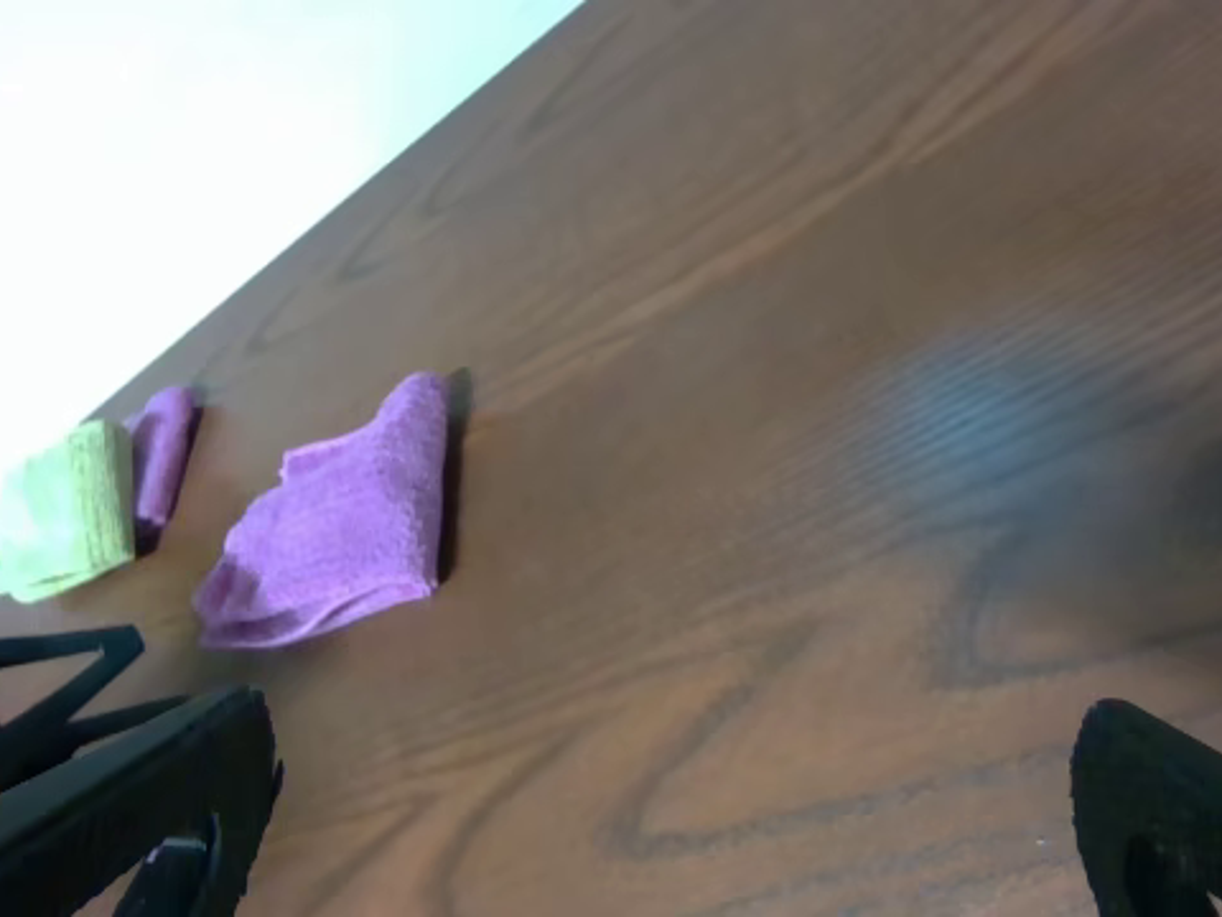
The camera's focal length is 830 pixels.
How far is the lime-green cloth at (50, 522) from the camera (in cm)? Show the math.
True size ≈ 11.2 cm
Opposite edges: (49, 450), (53, 595)
Size in the image = √((53 - 49)² + (595 - 450)²) = 145 px
Distance = focal length · true size / size in the image = 830 · 11.2 / 145 = 64.1 cm
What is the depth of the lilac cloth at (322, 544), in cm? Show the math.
True size ≈ 15.7 cm
Opposite edges: (202, 619), (441, 472)
Size in the image = √((441 - 202)² + (619 - 472)²) = 281 px
Distance = focal length · true size / size in the image = 830 · 15.7 / 281 = 46.4 cm
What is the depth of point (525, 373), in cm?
46.4
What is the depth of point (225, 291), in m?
0.789
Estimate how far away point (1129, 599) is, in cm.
25.0
